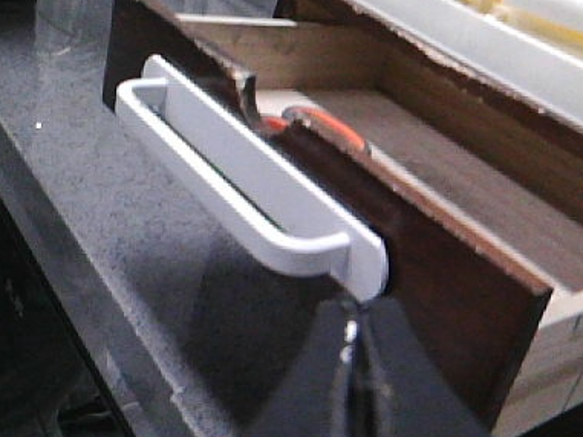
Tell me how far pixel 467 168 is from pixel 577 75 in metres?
0.140

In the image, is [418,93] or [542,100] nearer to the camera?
[542,100]

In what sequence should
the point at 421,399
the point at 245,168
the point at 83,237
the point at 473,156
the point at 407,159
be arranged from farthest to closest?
the point at 83,237 → the point at 473,156 → the point at 407,159 → the point at 245,168 → the point at 421,399

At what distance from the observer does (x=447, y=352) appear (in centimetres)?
26.9

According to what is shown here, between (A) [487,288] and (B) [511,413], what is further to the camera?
(B) [511,413]

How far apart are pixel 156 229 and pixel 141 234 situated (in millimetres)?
13

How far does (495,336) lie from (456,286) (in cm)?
2.1

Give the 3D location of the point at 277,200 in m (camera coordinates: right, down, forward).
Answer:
(-0.006, -0.008, 0.326)

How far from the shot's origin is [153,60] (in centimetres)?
40.3

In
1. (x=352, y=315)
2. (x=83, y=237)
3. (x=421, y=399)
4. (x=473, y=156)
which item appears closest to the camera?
(x=421, y=399)

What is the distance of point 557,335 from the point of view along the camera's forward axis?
262mm

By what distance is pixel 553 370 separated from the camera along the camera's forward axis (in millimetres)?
275

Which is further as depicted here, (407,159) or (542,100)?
(407,159)

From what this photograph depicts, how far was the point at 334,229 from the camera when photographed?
29.9 centimetres

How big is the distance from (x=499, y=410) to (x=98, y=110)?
553mm

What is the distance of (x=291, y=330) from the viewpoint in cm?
50.6

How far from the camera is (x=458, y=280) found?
10.17 inches

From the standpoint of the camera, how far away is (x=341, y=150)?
30.1 centimetres

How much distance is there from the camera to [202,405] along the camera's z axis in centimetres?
43.1

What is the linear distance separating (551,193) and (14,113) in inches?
18.34

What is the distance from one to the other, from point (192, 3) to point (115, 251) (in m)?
0.723

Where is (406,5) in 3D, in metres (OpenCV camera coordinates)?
(0.069, -0.129, 0.439)

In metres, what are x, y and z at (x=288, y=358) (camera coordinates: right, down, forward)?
(-0.001, 0.087, 0.480)
